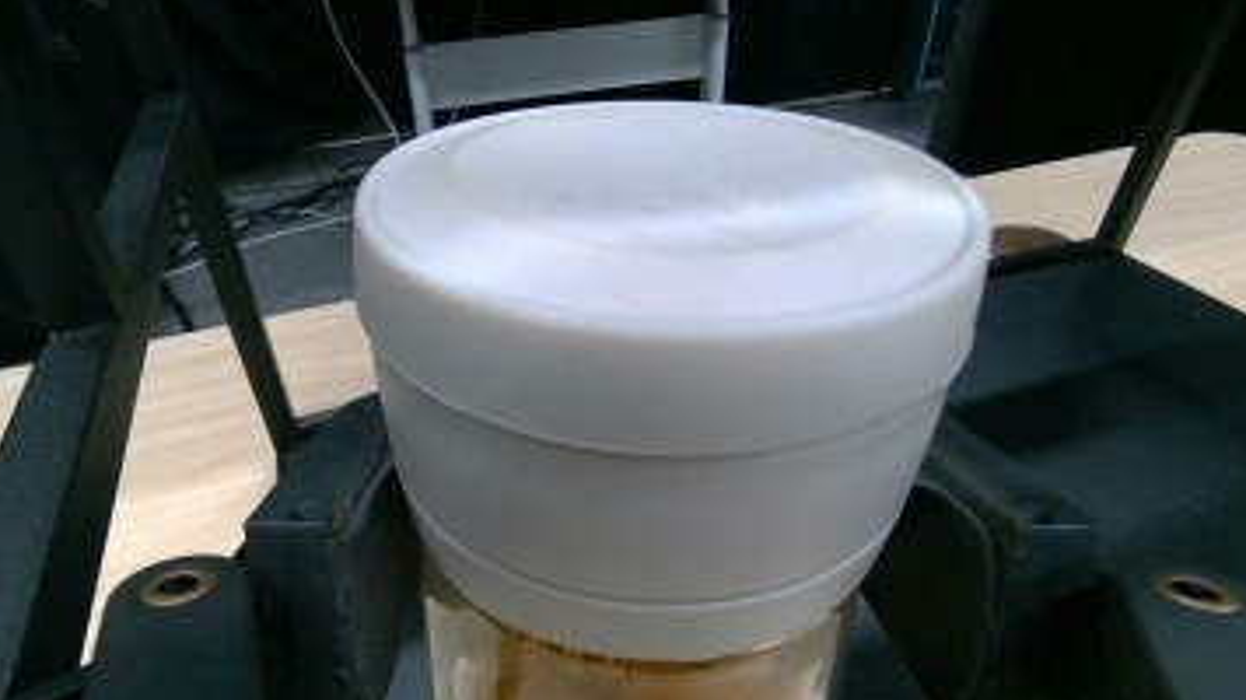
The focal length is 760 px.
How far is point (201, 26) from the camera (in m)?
1.74
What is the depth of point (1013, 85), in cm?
141.4
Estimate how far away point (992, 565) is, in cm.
7.0
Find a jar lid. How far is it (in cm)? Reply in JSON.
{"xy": [670, 278], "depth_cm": 5.4}
